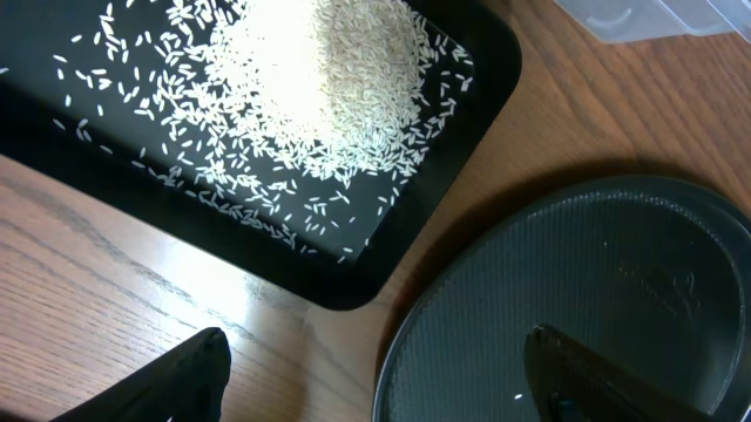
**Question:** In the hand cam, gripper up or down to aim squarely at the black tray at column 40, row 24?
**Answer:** Up

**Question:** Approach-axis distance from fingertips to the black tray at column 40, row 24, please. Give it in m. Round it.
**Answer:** Around 0.15 metres

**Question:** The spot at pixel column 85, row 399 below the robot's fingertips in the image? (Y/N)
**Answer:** Y

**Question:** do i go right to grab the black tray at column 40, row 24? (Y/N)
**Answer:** N

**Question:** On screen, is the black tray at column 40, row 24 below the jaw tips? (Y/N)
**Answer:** N

